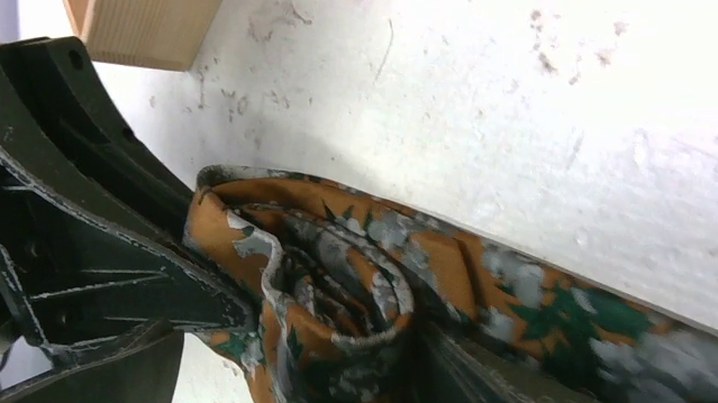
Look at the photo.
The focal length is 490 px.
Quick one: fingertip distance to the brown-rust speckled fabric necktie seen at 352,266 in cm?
3 cm away.
